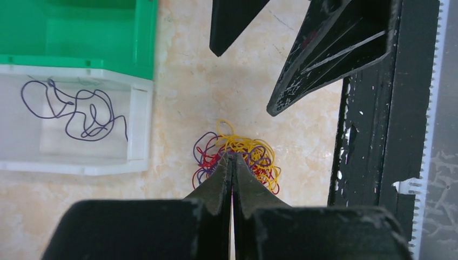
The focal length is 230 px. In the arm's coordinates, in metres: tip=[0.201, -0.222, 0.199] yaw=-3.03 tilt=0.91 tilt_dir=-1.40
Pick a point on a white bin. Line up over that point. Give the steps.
White bin: pixel (39, 147)
Where the gripper would land: (243, 148)
Gap right in the picture: about -0.294 m
Gap up in the picture: about 0.001 m
Picture right, in the arm's axes = (cos(yaw), sin(yaw)) = (cos(-3.03), sin(-3.03)) = (-0.994, -0.111)
Picture up, in the arm's axes = (-sin(yaw), cos(yaw)) = (0.111, -0.994)
Move = gap right * picture right + gap up * picture up = -0.294 * (-0.994, -0.111) + 0.001 * (0.111, -0.994) = (0.292, 0.032) m
New position = tip + move = (0.201, -0.222) + (0.292, 0.032) = (0.493, -0.190) m
Length of the move = sqrt(0.292^2 + 0.032^2) = 0.294 m
Lined up to begin with (within 0.02 m)? 0.294 >= 0.02, so no
